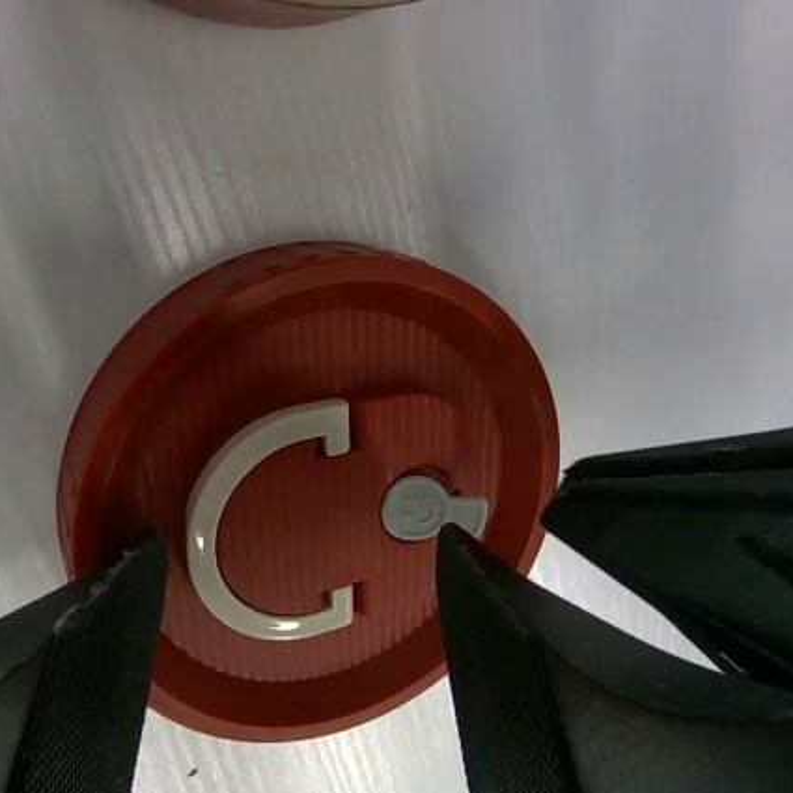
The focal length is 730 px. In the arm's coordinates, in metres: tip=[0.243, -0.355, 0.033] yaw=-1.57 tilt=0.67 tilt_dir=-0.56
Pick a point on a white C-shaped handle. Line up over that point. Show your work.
White C-shaped handle: at (204, 532)
Going straight down, the gripper lands at: (280, 527)
Error right in the image ≈ -0.017 m
Error up in the image ≈ 0.002 m
Image right, in the arm's axes = (cos(yaw), sin(yaw)) = (cos(-1.57), sin(-1.57)) = (0.001, -1.000)
Image up, in the arm's axes = (-sin(yaw), cos(yaw)) = (1.000, 0.001)
Move = error right × image right + error up × image up = -0.017 × (0.001, -1.000) + 0.002 × (1.000, 0.001) = (0.002, 0.017) m
Goal = tip + move = (0.243, -0.355) + (0.002, 0.017) = (0.245, -0.338) m
Length of the move = √(0.002² + 0.017²) = 0.017 m
Lined up already (within 0.02 m)? 0.017 < 0.02, so yes
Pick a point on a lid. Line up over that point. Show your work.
Lid: at (441, 374)
Going straight down, the gripper lands at: (280, 527)
Error right in the image ≈ 0.039 m
Error up in the image ≈ 0.029 m
Image right, in the arm's axes = (cos(yaw), sin(yaw)) = (cos(-1.57), sin(-1.57)) = (0.001, -1.000)
Image up, in the arm's axes = (-sin(yaw), cos(yaw)) = (1.000, 0.001)
Move = error right × image right + error up × image up = 0.039 × (0.001, -1.000) + 0.029 × (1.000, 0.001) = (0.029, -0.039) m
Goal = tip + move = (0.243, -0.355) + (0.029, -0.039) = (0.272, -0.394) m
Length of the move = √(0.029² + (-0.039)²) = 0.049 m
Lined up already (within 0.02 m)? 0.049 ≥ 0.02, so no
